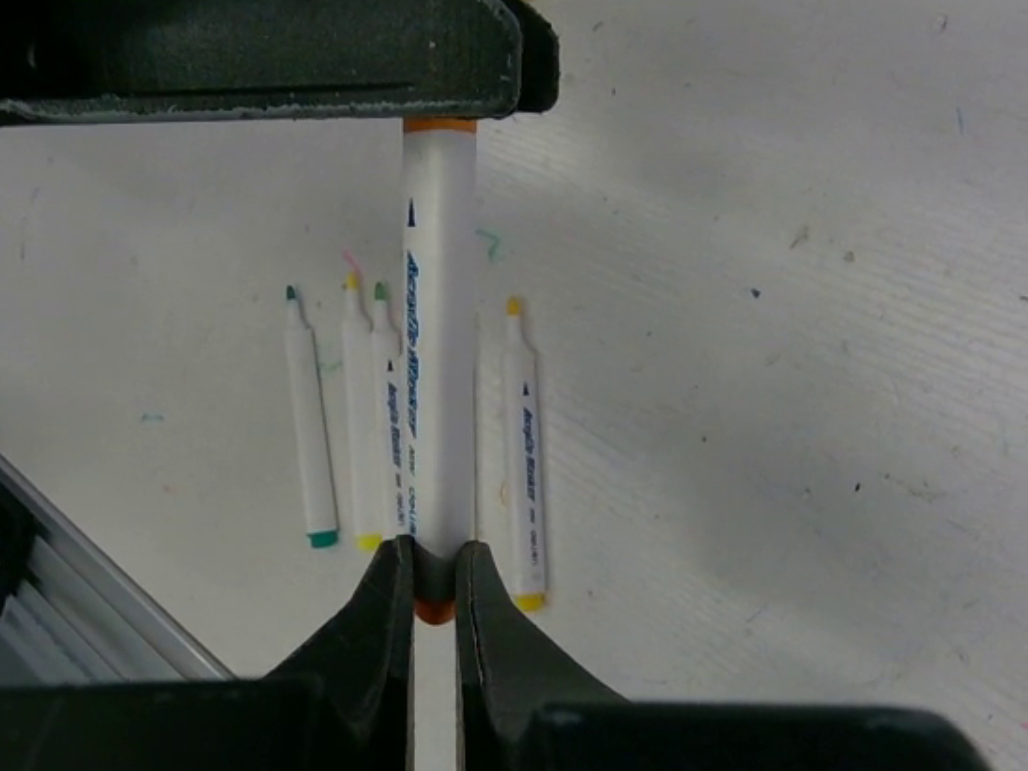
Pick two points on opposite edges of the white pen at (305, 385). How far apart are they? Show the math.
True size ~ 11.1 cm
Edge pixels: (294, 287), (324, 546)
Apparent size = sqrt((324 - 294)**2 + (546 - 287)**2) = 261 px
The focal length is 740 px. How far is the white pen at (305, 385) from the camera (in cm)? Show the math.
Depth = focal length * true size / apparent size = 740 * 11.1 / 261 = 31.5 cm
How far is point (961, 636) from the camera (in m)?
0.206
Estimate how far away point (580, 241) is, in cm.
25.7
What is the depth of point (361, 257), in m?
0.302
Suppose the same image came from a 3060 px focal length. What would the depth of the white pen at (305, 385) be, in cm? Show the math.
Depth = focal length * true size / apparent size = 3060 * 11.1 / 261 = 130.1 cm
